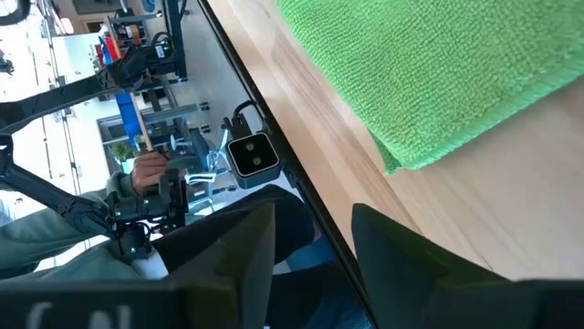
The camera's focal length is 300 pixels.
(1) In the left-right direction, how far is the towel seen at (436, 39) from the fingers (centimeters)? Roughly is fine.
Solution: Something like 5 centimeters right.
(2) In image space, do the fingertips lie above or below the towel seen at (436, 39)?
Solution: The fingertips appear below the towel seen at (436, 39) in the image.
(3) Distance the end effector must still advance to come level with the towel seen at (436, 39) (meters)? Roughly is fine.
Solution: 0.04 meters forward.
